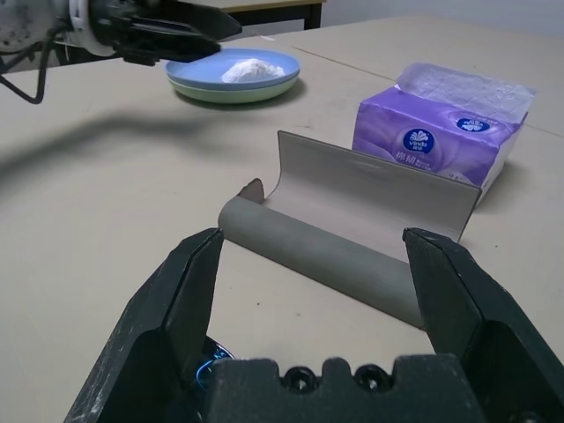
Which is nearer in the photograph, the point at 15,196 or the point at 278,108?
the point at 15,196

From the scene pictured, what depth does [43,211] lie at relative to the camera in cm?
27.4

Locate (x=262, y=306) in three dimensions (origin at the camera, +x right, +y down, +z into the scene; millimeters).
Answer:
(-9, 56, 208)

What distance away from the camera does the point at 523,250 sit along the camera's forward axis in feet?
0.82

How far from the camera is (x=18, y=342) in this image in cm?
18.4

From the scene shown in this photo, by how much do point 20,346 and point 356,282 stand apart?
0.19 m

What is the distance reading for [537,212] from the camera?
28.7 cm

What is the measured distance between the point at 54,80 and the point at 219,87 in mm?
288

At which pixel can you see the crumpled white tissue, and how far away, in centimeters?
[247, 66], 44.3 centimeters

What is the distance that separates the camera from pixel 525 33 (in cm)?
91.3

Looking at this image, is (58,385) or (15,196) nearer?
(58,385)

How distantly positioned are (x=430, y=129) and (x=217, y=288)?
0.20 meters

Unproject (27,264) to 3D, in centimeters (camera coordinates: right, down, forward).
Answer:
(-16.6, 3.4, 22.8)

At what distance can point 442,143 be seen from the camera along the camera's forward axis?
0.896 feet

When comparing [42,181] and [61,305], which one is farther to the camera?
[42,181]

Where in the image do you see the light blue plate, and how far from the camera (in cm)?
(199,70), 54.0 cm

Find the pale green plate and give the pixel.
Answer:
[231,95]

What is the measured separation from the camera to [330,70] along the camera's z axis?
599 millimetres

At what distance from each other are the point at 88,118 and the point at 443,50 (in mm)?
704

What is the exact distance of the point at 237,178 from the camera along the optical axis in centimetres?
31.9
